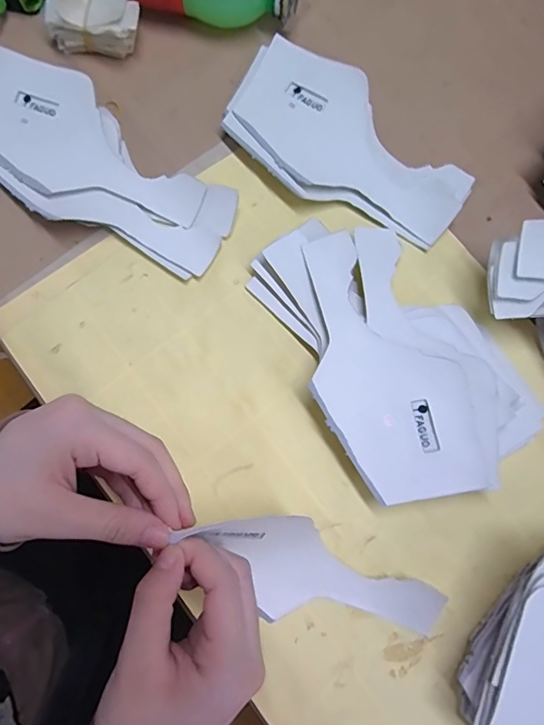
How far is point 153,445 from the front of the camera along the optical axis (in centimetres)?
25.1

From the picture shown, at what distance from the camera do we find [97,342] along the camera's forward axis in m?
0.335

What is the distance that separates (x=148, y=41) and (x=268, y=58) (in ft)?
0.343

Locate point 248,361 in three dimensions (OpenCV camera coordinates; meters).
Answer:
(-0.017, -0.001, 0.332)

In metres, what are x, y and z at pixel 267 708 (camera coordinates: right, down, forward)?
(-0.003, 0.219, 0.291)

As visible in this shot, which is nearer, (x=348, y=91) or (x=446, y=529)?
(x=446, y=529)

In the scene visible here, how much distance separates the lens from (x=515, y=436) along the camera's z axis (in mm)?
318

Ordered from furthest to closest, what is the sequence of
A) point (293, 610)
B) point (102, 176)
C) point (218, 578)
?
point (102, 176)
point (293, 610)
point (218, 578)

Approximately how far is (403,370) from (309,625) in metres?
0.179

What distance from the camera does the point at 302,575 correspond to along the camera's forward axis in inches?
11.64

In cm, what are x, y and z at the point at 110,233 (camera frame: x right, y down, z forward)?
(-12.4, -9.9, 35.3)

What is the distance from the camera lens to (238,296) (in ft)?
1.129

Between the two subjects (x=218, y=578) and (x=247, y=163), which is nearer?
(x=218, y=578)

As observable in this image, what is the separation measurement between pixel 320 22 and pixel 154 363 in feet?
1.044

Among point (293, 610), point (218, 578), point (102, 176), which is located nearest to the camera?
point (218, 578)

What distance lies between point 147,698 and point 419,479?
0.193m

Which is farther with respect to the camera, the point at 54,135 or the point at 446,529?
the point at 54,135

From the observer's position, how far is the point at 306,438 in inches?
12.90

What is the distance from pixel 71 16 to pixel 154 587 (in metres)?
0.401

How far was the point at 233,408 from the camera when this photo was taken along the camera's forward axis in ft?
1.078

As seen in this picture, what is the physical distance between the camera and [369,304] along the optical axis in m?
0.324

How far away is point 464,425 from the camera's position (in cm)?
30.0

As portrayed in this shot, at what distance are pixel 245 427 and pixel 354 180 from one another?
204 millimetres
